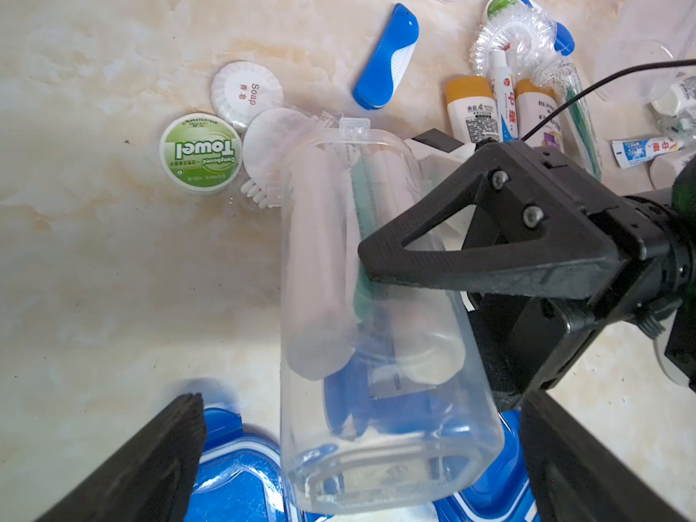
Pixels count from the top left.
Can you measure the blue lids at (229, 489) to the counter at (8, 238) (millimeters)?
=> About 164 millimeters
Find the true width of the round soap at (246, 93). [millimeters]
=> About 46 millimeters
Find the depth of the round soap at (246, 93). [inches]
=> About 9.4 inches
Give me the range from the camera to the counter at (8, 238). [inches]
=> About 7.1 inches
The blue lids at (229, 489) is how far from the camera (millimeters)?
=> About 189 millimeters
